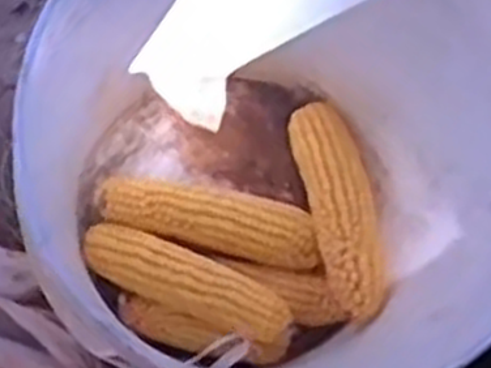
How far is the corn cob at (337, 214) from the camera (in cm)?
80.8
